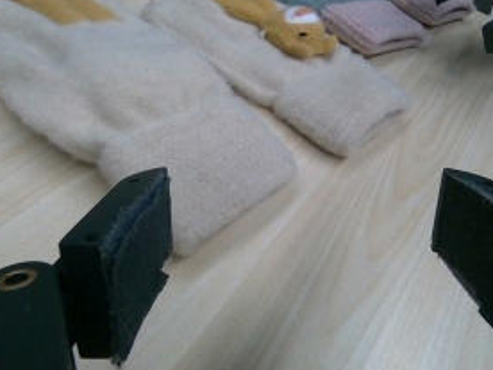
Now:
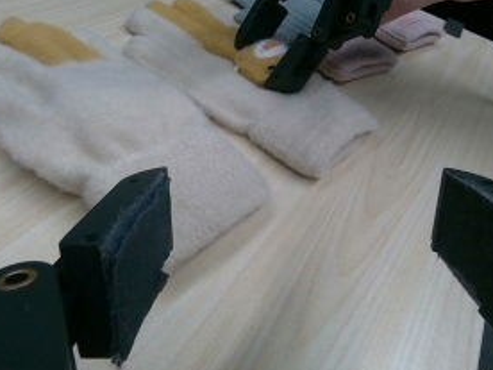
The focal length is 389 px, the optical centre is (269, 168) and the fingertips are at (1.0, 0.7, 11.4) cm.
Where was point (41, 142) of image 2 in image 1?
[54, 105]
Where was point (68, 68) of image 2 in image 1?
[82, 28]
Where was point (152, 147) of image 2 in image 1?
[172, 115]
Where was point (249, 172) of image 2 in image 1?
[274, 146]
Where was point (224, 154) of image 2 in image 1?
[248, 126]
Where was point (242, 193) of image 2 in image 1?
[267, 168]
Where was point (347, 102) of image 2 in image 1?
[377, 78]
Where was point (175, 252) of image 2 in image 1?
[197, 230]
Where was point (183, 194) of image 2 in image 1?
[205, 167]
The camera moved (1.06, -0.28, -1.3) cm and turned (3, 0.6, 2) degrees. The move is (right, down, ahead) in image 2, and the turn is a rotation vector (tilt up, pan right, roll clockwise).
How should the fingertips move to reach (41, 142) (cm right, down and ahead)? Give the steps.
Same point in image 1: (54, 105)
Lens distortion: small
Corrected for the turn = (54, 105) rotated by (-3, -0.6, -2) degrees = (48, 133)
Disparity in y = 133 - 142 = -9 px, too small to triangulate
Depth by eye ≈ 17.8 cm
Right of the camera = (x - centre x) * depth / focal length = (41 - 269) * 17.8 / 389 = -10.4 cm
Down from the camera = (y - centre y) * depth / focal length = (142 - 168) * 17.8 / 389 = -1.2 cm
Offset = (right, down, depth) - fingertips = (-10.4, -1.2, 17.8) - (1.0, 0.7, 11.4) = (-11.4, -1.9, 6.4) cm
Would closing now pinch that exact spot? no
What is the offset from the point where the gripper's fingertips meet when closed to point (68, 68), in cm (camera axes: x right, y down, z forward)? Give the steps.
Same point in image 1: (82, 28)
Lens distortion: small
Corrected for the turn = (82, 28) rotated by (-3, -0.6, -2) degrees = (76, 56)
Disparity in y = 56 - 68 = -12 px
Pixels from centre = 56 - 168 = -112 px
Depth = (focal length * move down - pixels from centre * move ahead) / disparity = (389 * (-0.28) - (-112) * (-1.3)) / (-12) = (-108.92 - 145.6) / (-12) = -254.52 / (-12) = 21.2 cm
Right of the camera ≈ -11.1 cm
Down from the camera ≈ -5.5 cm
Offset = (right, down, depth) - fingertips = (-11.1, -5.5, 21.2) - (1.0, 0.7, 11.4) = (-12.1, -6.2, 9.8) cm
Would closing now pinch that exact spot? no
